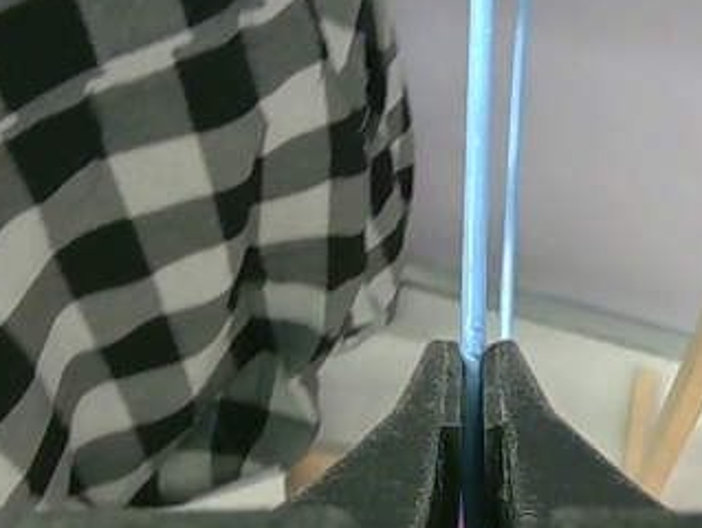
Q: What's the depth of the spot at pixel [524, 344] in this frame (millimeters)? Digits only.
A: 706
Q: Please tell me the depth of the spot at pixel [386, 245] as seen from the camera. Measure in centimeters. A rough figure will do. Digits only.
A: 62
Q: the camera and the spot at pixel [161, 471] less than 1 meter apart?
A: Yes.
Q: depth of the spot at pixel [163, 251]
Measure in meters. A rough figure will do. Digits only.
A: 0.46
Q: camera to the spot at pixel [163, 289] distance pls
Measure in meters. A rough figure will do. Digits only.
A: 0.48
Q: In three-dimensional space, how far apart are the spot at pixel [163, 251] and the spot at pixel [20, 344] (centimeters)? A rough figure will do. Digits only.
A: 8
